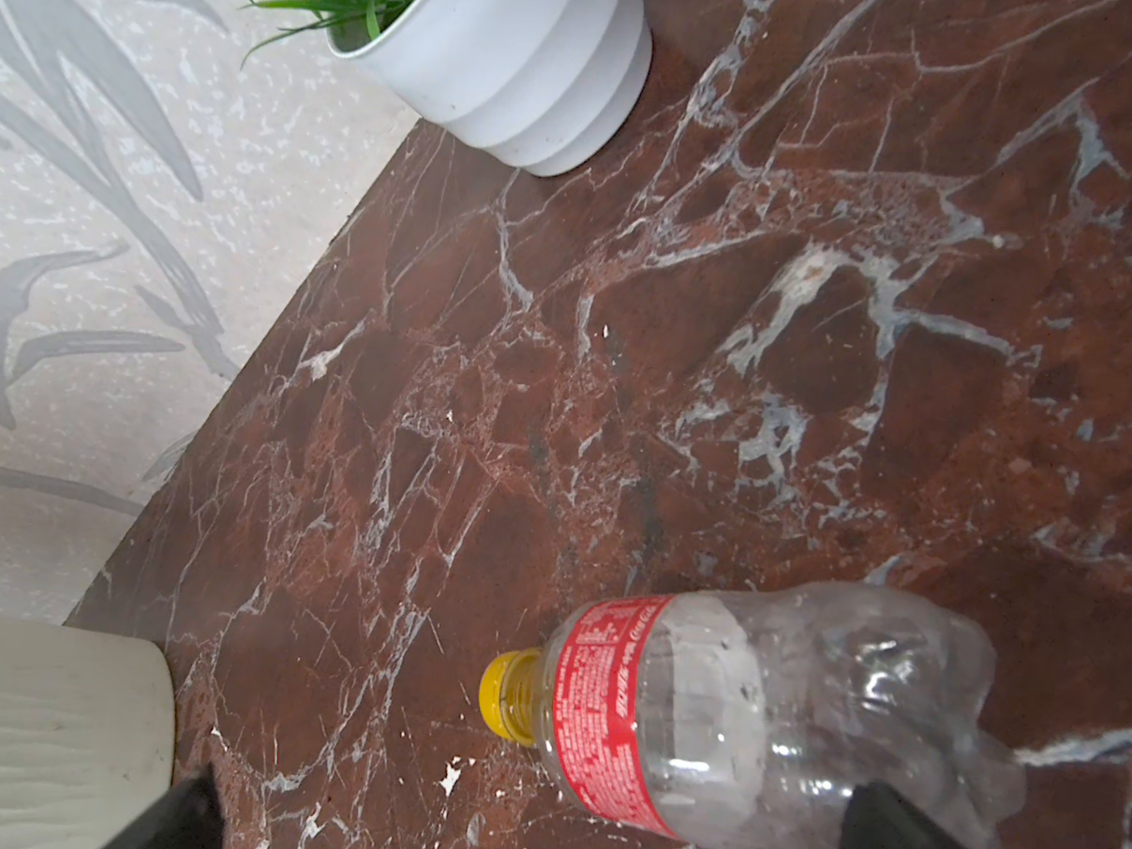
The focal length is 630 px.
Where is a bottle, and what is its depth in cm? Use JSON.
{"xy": [710, 715], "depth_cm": 14.7}
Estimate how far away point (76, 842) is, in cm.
38.8
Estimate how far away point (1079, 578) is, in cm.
15.6
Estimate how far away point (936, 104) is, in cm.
21.3
